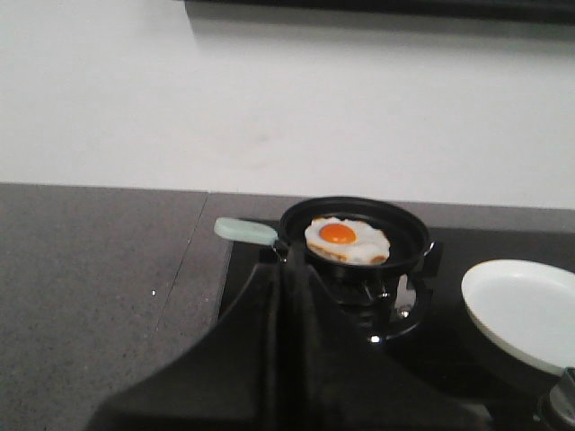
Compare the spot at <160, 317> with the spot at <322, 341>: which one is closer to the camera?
spot at <322, 341>
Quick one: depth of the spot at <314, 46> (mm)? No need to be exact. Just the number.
656
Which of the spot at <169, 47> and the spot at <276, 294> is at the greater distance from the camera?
spot at <169, 47>
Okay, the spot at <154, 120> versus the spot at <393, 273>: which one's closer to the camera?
spot at <393, 273>
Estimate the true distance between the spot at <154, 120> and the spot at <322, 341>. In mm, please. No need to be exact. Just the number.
678
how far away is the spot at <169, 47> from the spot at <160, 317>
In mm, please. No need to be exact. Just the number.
395
